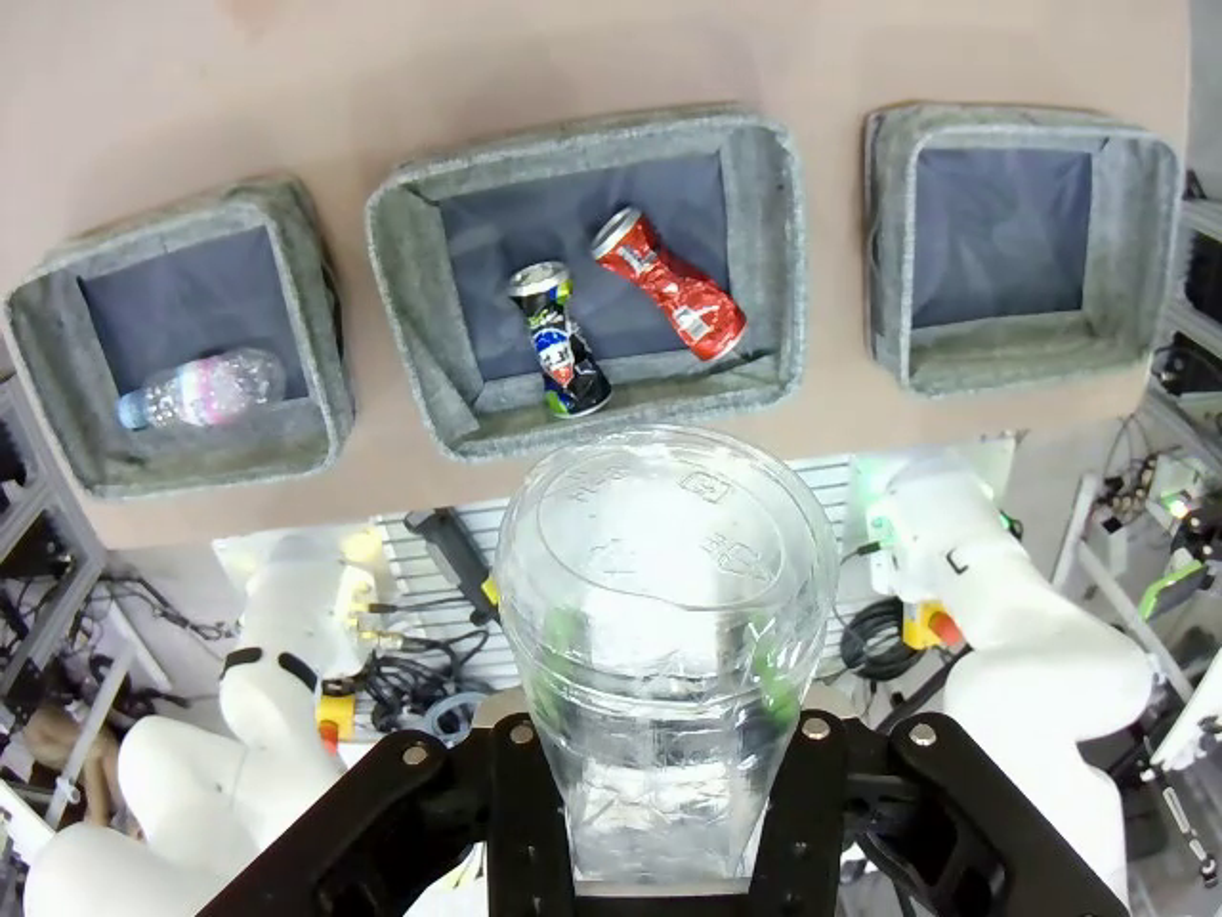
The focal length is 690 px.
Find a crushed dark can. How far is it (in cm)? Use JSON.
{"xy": [541, 287], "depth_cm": 47.4}
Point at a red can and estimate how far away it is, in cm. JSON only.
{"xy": [711, 323], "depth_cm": 50.4}
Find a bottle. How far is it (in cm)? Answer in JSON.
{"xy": [214, 390], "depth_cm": 49.3}
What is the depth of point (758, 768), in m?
0.097
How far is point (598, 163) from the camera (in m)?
0.471
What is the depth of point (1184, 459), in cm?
179.3
